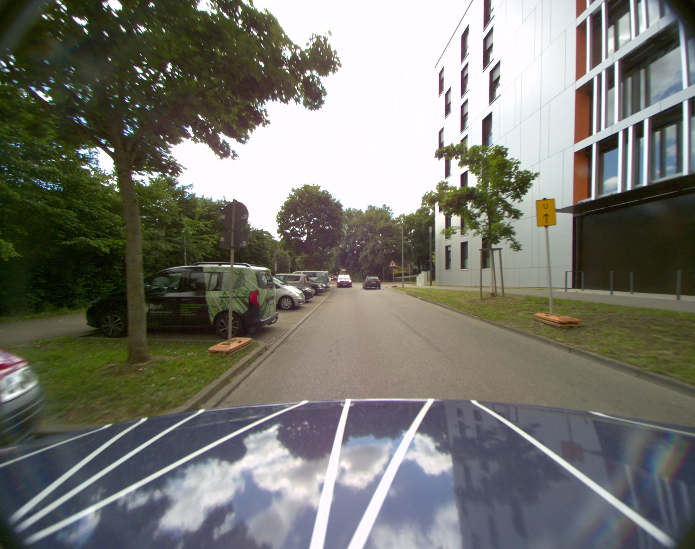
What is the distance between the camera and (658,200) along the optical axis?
8.48 metres

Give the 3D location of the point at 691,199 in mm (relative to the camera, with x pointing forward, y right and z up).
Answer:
(7767, 10903, 2478)

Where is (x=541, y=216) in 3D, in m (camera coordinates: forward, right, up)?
(5.65, 4.46, 1.40)

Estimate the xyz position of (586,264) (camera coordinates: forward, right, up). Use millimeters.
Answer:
(10787, 10487, 560)

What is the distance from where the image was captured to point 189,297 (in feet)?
18.7

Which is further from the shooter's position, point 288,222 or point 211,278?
point 288,222

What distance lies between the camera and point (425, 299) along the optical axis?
42.3 feet

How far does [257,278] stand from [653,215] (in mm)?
13504

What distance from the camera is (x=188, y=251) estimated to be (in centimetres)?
1475

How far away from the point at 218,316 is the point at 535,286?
49.7ft

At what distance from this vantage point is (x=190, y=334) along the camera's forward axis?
5.69 m

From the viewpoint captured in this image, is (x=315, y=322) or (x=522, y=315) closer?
(x=522, y=315)

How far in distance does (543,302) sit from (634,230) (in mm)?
5131

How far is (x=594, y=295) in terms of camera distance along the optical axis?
8959 mm

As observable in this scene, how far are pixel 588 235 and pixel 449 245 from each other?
11.9 m

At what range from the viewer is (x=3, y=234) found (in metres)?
7.32

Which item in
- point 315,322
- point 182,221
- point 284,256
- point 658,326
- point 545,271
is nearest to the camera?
point 658,326

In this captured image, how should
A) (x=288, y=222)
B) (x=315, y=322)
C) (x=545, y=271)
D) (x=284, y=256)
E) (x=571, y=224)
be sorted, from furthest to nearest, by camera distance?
(x=284, y=256), (x=288, y=222), (x=545, y=271), (x=571, y=224), (x=315, y=322)

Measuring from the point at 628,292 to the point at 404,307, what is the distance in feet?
27.7

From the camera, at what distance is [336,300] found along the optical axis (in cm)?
1612

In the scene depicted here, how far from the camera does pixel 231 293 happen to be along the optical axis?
18.9 ft

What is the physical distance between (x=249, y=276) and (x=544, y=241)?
14.5 meters

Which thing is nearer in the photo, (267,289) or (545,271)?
(267,289)
